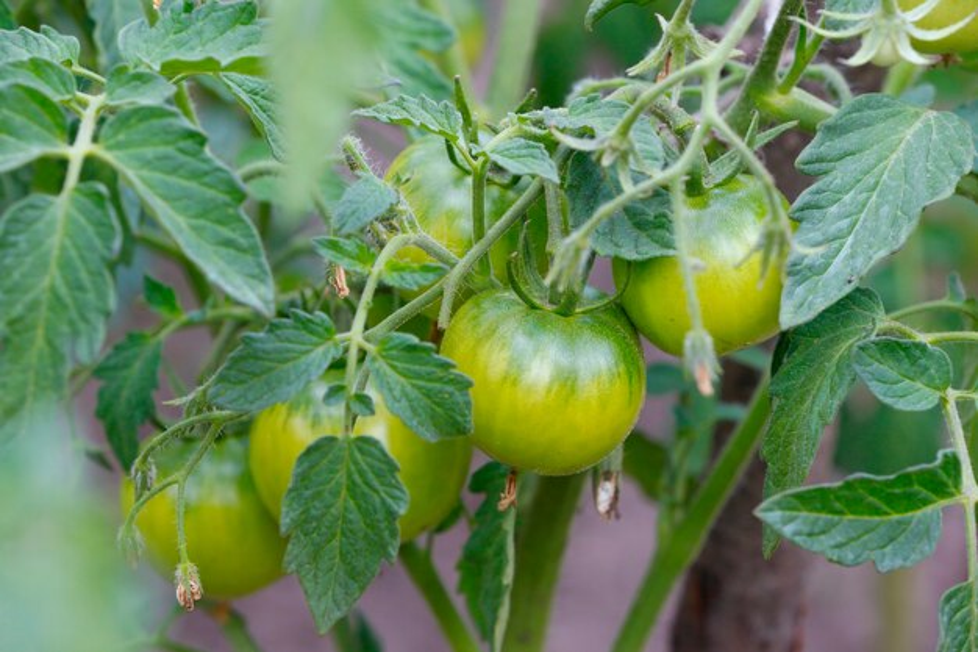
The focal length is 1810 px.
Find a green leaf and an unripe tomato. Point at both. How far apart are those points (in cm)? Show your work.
Green leaf: pixel (811, 386), depth ≈ 52.1 cm
Unripe tomato: pixel (402, 444), depth ≈ 56.6 cm
Gap in the image plane ≈ 12.1 cm
Depth gap = 56.6 − 52.1 = 4.5 cm
Straight-line distance = √(gap in the image plane² + depth gap²) = √(12.1² + 4.5²) = 12.9 cm
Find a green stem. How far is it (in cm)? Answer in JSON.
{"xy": [363, 319], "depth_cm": 50.2}
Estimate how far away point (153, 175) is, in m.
0.456
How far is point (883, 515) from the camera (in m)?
0.488
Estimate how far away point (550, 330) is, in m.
0.517
